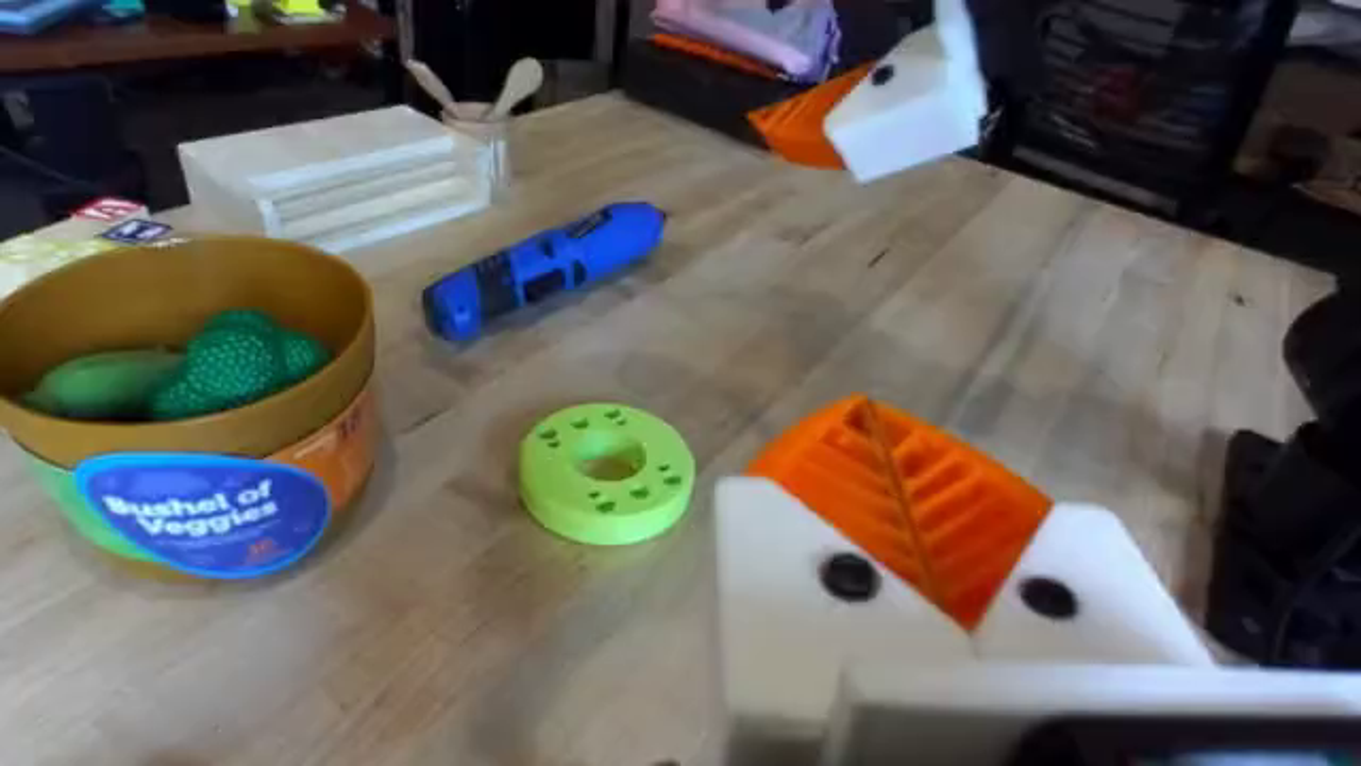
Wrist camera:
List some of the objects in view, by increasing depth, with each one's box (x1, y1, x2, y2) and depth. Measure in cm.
- green toy vegetable: [151, 311, 330, 419], 28.6 cm
- green toy vegetable: [21, 349, 183, 419], 30.1 cm
- brown bowl: [0, 236, 374, 468], 34.9 cm
- lime green ring: [519, 402, 695, 545], 40.0 cm
- blue electric screwdriver: [423, 202, 666, 340], 46.9 cm
- white drawer box: [179, 106, 491, 253], 55.3 cm
- wooden spoon: [404, 60, 457, 115], 60.7 cm
- wooden spoon: [483, 57, 544, 121], 63.9 cm

